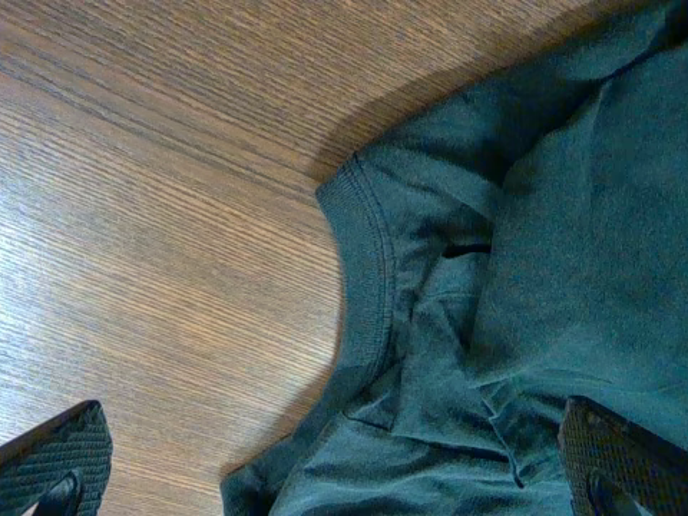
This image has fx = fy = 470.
If you stretched a string from the spot at [25, 123] straight to the spot at [416, 122], how long would it be? I need it in centimetres. No need to be exact. Tell me briefly. Close to 16 centimeters.
If you stretched a string from the spot at [569, 205] straight to the spot at [651, 351], how long would it be? I need it in centimetres. No need to be exact. Tell me briefly. Close to 8 centimeters.
If you stretched a string from the spot at [409, 88] straight to the spot at [424, 267], how long would it be? I need it in centimetres. No need to be exact. Tell me briefly. Close to 8 centimeters.
What's the depth of the spot at [569, 205] in this frame? I need it in centimetres. No need to be exact. Tell me briefly. I'd estimate 19 centimeters.
